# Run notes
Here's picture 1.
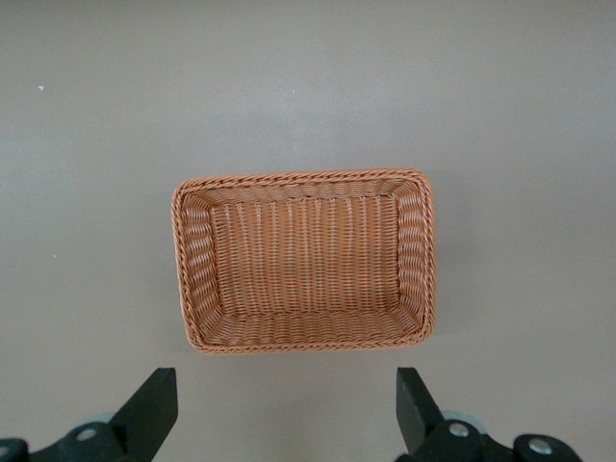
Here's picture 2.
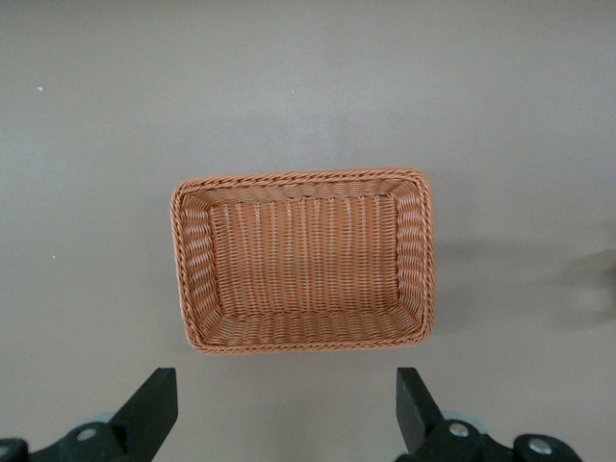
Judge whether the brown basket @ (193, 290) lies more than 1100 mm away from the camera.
No
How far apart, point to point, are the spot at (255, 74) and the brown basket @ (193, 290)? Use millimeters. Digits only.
312
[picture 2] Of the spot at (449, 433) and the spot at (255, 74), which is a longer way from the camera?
spot at (255, 74)
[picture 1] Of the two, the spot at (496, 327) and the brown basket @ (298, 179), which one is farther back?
spot at (496, 327)
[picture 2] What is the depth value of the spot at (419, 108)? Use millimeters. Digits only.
525
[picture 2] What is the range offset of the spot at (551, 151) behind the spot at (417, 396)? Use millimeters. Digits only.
406
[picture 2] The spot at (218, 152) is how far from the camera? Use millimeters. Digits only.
535
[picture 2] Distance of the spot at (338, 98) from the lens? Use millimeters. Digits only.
523
